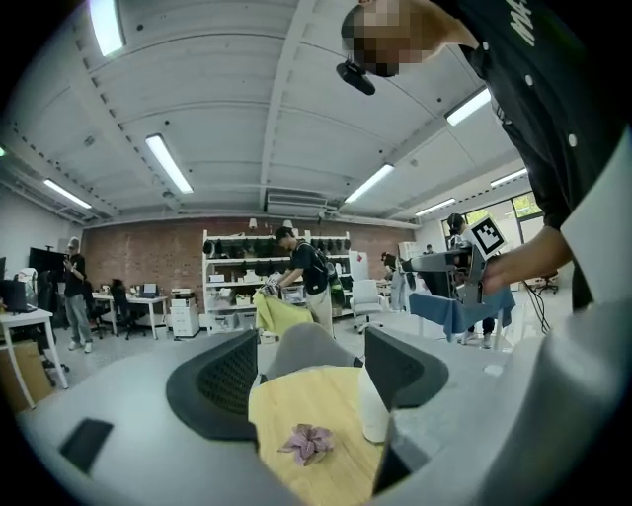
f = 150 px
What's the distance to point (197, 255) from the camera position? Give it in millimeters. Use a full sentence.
Point (197, 255) sits 2773 mm from the camera.

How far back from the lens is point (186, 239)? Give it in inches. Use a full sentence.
Point (186, 239) is at a depth of 106.2 in.

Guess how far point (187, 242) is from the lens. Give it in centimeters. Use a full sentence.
The camera sees point (187, 242) at a depth of 270.2 cm.

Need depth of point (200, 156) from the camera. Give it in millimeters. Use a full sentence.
Measured from the camera, point (200, 156) is 1743 mm away.

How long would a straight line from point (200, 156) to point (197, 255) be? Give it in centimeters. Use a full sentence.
The estimated distance from point (197, 255) to point (200, 156) is 202.8 cm.

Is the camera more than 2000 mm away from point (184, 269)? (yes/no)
Yes.

